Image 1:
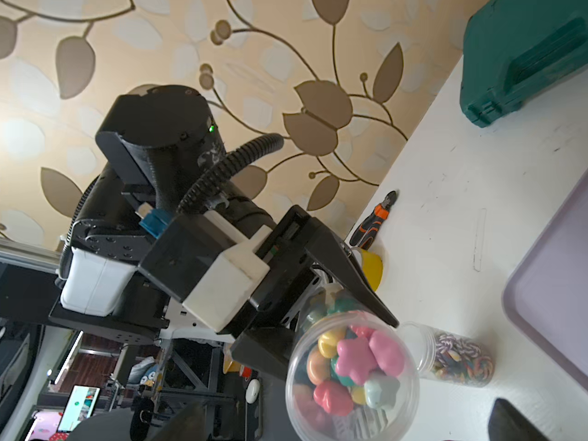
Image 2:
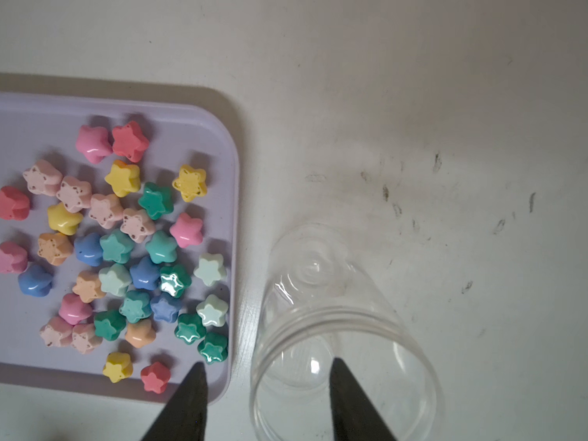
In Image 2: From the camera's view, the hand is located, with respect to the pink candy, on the right.
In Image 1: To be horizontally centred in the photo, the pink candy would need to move left.
